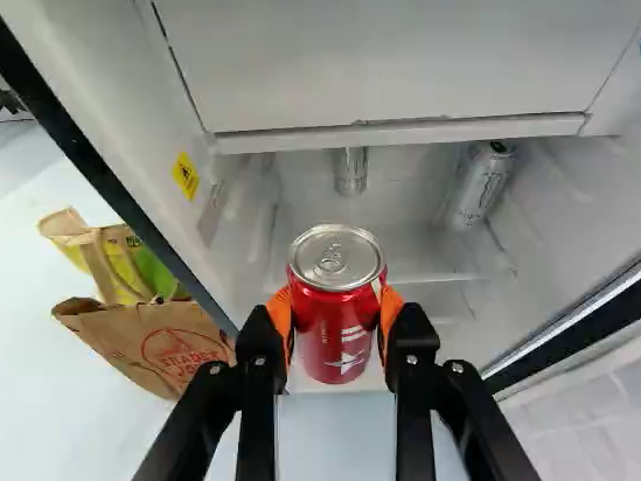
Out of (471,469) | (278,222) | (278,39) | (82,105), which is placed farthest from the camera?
(278,222)

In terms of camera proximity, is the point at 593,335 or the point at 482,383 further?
the point at 593,335

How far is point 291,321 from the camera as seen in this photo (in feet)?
0.536

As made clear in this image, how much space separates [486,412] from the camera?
98 millimetres

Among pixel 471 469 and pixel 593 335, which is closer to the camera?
pixel 471 469

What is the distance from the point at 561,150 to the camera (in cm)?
31.5

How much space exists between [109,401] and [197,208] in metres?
0.745

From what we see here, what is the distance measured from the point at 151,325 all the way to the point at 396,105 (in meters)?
0.541

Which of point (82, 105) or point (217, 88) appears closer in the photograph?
point (82, 105)

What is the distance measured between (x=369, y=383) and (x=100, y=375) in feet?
2.283

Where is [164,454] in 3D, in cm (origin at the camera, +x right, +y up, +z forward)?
(-5.1, -7.0, 9.0)

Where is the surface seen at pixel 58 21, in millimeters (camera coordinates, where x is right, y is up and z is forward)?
(-116, 98, 126)

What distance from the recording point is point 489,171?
0.381m

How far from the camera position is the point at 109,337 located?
0.536 m

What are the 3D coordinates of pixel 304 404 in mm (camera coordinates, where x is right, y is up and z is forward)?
(-39, -392, 658)

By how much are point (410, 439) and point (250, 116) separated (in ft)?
0.777

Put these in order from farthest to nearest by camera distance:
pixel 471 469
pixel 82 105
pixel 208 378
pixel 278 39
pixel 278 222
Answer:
1. pixel 278 222
2. pixel 278 39
3. pixel 82 105
4. pixel 208 378
5. pixel 471 469

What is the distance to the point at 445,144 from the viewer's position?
1.778 feet

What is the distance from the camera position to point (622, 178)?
0.809 feet

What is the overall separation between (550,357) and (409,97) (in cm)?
40.3

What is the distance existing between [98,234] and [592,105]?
0.920 metres

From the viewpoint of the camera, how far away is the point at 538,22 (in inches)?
7.13

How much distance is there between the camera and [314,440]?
607 mm
